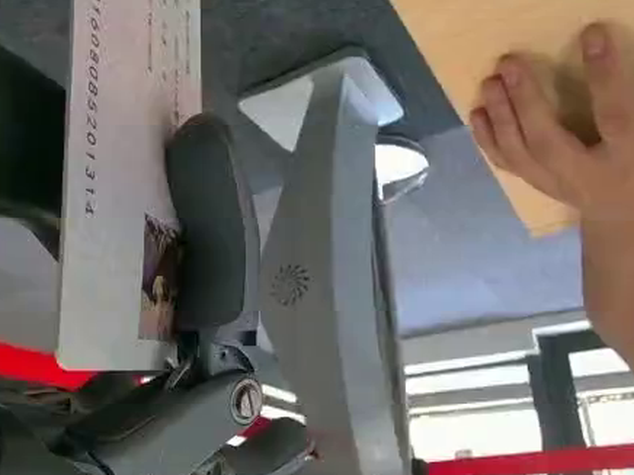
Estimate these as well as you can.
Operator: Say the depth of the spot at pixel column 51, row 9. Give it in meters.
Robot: 1.196 meters.
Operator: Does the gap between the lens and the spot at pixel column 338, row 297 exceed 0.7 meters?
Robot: Yes.
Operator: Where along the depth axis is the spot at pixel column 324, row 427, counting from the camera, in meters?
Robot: 1.178 meters.
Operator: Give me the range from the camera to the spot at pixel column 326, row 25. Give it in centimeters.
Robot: 129.1 centimeters.
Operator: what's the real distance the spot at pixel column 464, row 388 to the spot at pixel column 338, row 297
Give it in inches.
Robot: 109.4 inches.
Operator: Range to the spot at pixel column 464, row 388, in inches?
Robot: 148.6 inches.
